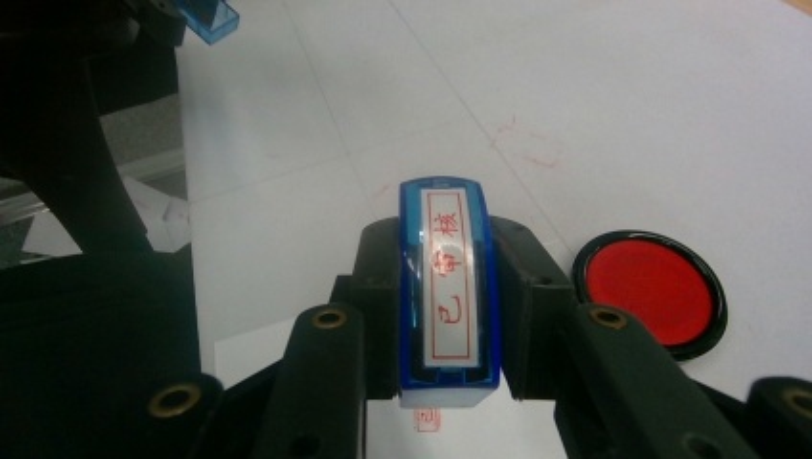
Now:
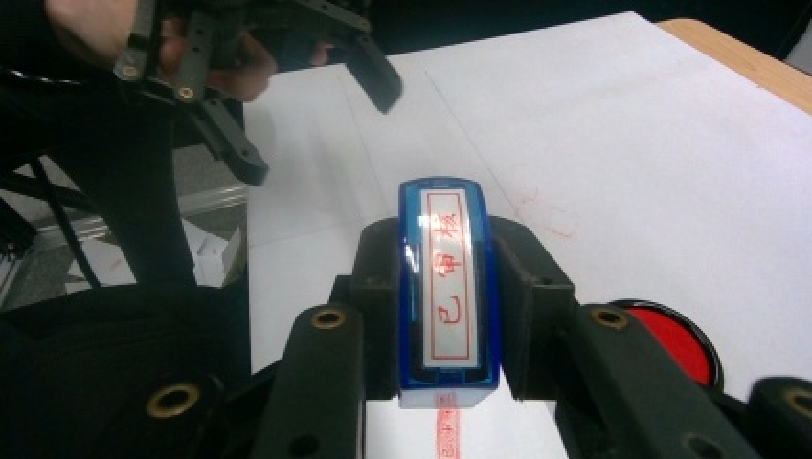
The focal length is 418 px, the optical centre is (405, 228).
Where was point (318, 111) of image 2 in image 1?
[263, 44]
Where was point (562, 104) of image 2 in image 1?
[538, 19]
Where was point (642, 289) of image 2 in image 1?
[635, 219]
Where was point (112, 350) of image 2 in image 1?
[34, 334]
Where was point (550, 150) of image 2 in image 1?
[528, 71]
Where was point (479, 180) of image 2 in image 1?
[450, 110]
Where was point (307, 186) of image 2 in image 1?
[254, 130]
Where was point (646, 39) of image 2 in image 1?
out of view
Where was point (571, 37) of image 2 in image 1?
out of view
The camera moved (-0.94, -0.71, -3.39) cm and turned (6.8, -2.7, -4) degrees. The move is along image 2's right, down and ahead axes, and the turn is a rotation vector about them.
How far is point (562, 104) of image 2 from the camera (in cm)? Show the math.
In image 1: (538, 19)
Lens distortion: small
Corrected for the turn = (538, 19) rotated by (-6.8, 2.7, 4) degrees = (565, 85)
Disparity in y = 85 - 104 = -19 px
Pixels from centre = 85 - 228 = -143 px
Depth = (focal length × move down - pixels from centre × move ahead) / disparity = (418 × (-0.71) - (-143) × (-3.39)) / (-19) = (-296.78 - 484.77) / (-19) = -781.55 / (-19) = 41.1 cm
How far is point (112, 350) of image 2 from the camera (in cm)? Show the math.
In image 1: (34, 334)
Lens distortion: small
Corrected for the turn = (34, 334) rotated by (-6.8, 2.7, 4) degrees = (48, 357)
Disparity in x = 48 - 112 = -64 px
Pixels from centre = 48 - 405 = -357 px
Depth = (focal length × move right - pixels from centre × move ahead) / disparity = (418 × (-0.94) - (-357) × (-3.39)) / (-64) = (-392.92 - 1210.23) / (-64) = -1603.15 / (-64) = 25.0 cm
